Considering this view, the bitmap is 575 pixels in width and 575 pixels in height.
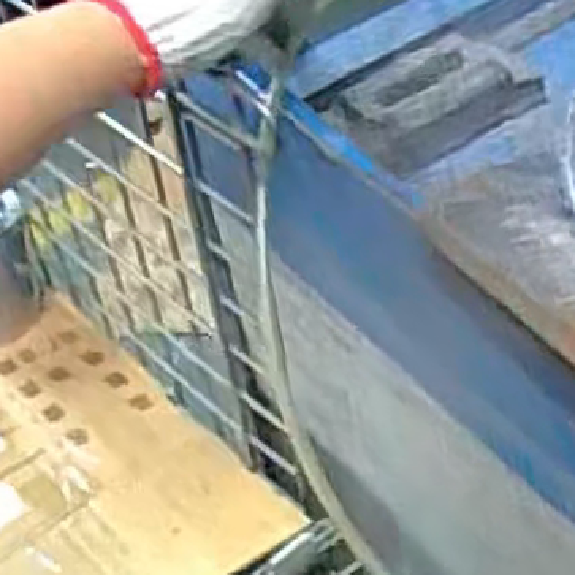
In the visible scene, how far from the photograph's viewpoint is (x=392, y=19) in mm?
880

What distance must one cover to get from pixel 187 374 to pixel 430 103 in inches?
10.68

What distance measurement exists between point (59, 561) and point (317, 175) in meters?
0.359

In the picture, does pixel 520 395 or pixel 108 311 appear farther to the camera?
pixel 108 311

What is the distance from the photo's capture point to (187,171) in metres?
0.664

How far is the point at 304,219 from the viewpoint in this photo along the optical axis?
69.0 cm

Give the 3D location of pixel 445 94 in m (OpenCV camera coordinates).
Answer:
(0.109, -0.133, 0.792)

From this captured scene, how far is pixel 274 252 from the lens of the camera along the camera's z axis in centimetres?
75.5

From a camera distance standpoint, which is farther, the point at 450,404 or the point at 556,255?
the point at 450,404

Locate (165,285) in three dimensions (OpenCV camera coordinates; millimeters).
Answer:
(-83, -1, 798)

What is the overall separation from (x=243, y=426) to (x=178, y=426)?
0.205 feet

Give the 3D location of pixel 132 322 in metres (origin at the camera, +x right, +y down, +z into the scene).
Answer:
(-0.119, 0.027, 0.894)

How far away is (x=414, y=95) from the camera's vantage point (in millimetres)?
793

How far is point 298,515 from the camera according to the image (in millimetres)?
836

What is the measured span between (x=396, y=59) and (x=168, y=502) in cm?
36.4

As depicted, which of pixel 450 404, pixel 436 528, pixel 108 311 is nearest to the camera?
pixel 450 404

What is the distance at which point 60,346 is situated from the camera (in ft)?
3.152

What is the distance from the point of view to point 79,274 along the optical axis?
95.5 centimetres

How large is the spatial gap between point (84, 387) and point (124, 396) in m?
0.035

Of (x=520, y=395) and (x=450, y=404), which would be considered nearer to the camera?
(x=520, y=395)

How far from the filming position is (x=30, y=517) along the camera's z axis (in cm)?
84.6

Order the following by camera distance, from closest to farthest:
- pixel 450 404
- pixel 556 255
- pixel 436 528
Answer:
pixel 556 255 < pixel 450 404 < pixel 436 528

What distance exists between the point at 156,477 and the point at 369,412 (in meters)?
0.184
